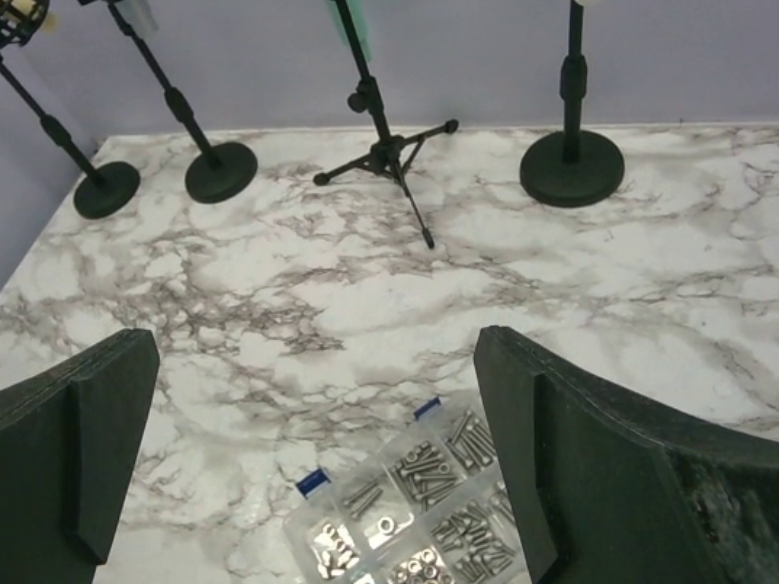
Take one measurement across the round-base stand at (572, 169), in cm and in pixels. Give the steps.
True size ~ 10.7 cm
Opposite edges: (521, 169), (624, 169)
Apparent size = 624 - 521 = 103 px
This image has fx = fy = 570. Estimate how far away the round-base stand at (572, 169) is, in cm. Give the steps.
Depth = focal length * true size / apparent size = 570 * 10.7 / 103 = 59.2 cm
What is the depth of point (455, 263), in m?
0.62
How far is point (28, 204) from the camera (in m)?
0.91
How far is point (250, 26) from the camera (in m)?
0.73
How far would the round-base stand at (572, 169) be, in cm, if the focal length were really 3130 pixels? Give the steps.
Depth = focal length * true size / apparent size = 3130 * 10.7 / 103 = 325.2 cm
